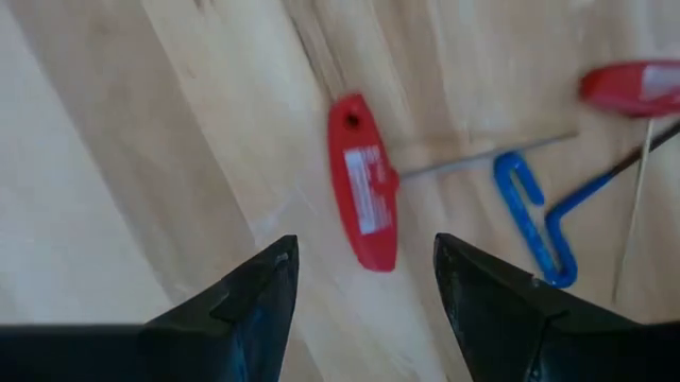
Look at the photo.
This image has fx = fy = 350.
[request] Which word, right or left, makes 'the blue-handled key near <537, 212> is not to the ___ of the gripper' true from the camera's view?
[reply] left
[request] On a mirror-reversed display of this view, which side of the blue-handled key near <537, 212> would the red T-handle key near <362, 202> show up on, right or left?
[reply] right
